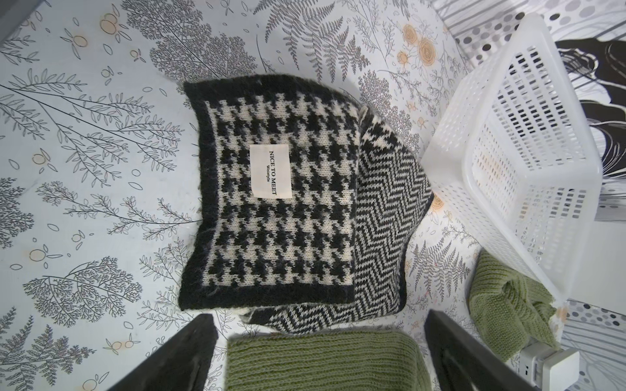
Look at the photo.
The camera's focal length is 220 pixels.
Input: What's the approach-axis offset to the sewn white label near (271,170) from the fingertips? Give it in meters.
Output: 0.138 m.
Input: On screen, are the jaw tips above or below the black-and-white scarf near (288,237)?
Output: In the camera image, the jaw tips are below the black-and-white scarf near (288,237).
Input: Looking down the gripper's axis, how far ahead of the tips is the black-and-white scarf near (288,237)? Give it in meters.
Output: 0.112 m in the pointing direction.
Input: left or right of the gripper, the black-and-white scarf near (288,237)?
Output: Pretty sure it's left.
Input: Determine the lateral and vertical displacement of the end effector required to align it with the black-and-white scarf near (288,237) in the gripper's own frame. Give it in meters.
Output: Move 0.027 m left and 0.041 m down.
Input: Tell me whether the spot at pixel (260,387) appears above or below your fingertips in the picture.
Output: The spot at pixel (260,387) appears below the fingertips in the picture.
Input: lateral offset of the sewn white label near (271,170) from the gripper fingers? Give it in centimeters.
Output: Approximately 4.3 cm left.
